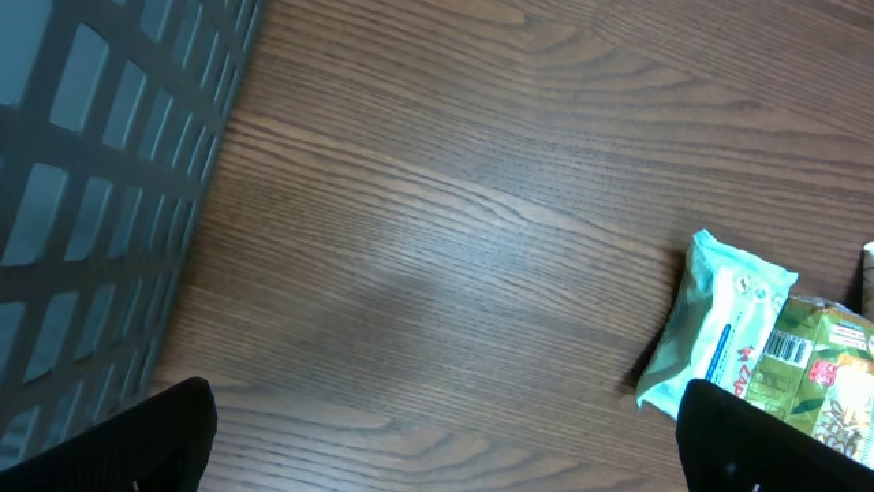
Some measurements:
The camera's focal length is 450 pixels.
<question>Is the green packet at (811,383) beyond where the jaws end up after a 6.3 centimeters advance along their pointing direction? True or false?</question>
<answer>true</answer>
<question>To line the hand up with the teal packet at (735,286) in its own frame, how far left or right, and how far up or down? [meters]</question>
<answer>The gripper should go 0.19 meters to the right and 0.07 meters down.</answer>
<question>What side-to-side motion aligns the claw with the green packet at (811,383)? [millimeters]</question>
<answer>Maybe 248 millimeters to the right.</answer>
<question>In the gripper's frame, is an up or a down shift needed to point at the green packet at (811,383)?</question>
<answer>It's down in the gripper's frame.</answer>
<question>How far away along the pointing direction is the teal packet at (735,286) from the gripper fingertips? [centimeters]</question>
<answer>17 centimeters in the pointing direction.</answer>
